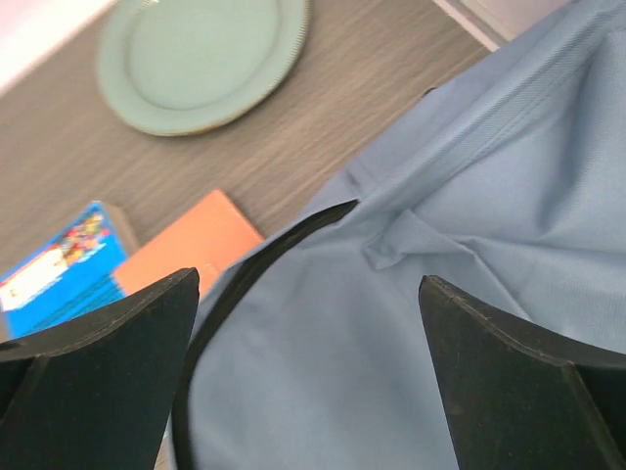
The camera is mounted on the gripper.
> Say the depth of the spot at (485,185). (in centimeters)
21.0
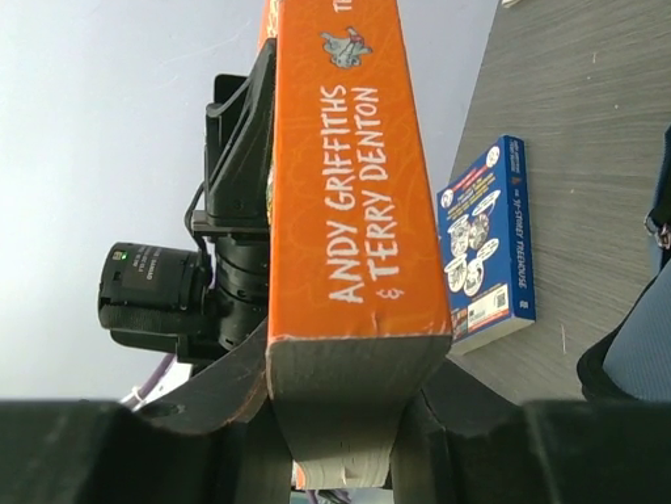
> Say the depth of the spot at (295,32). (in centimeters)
9.4
